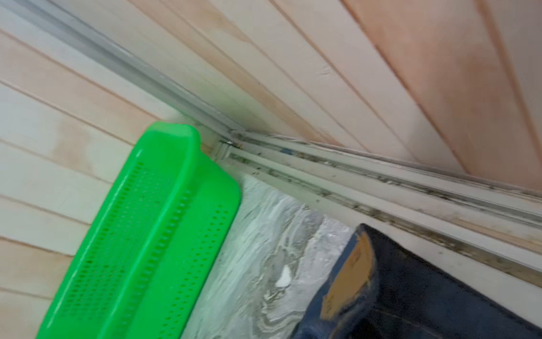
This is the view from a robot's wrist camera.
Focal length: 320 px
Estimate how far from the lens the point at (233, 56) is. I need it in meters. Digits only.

0.320

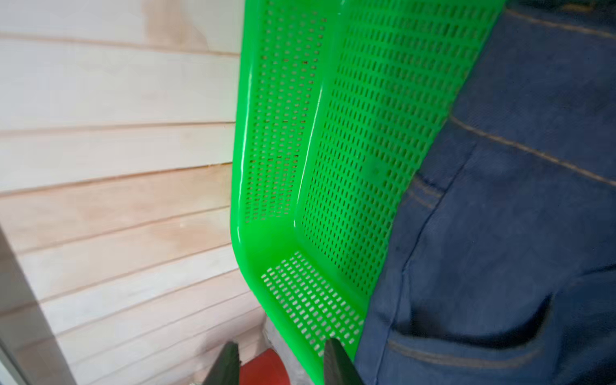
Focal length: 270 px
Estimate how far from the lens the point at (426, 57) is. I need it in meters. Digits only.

0.240

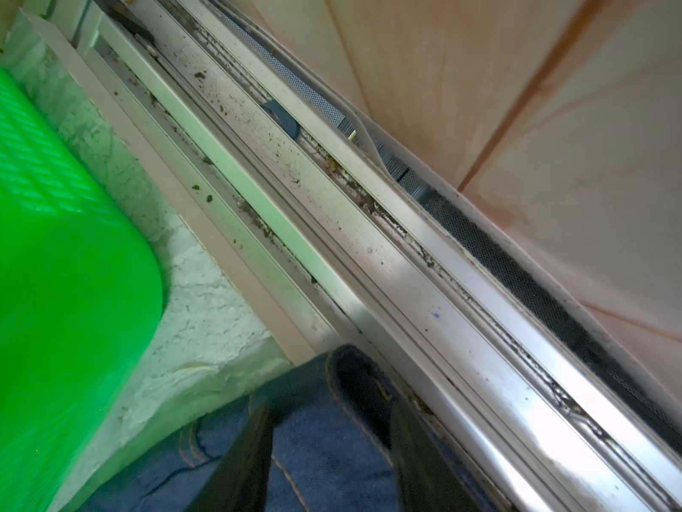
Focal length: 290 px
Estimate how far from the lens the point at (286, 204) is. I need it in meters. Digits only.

0.135

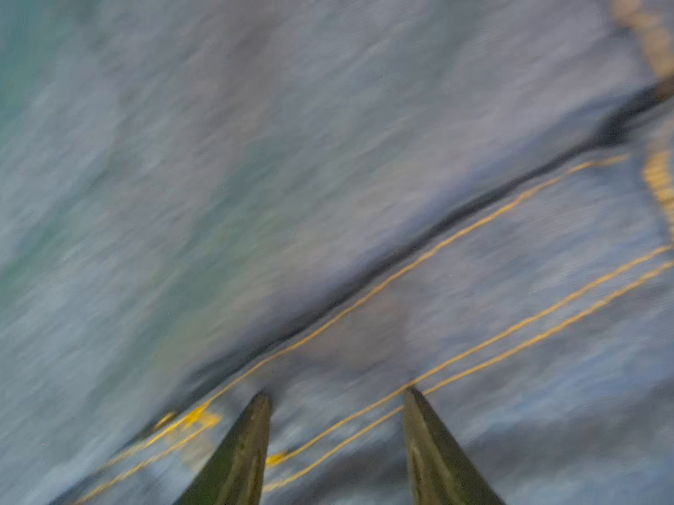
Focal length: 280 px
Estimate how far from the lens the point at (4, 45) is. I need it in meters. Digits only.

0.091

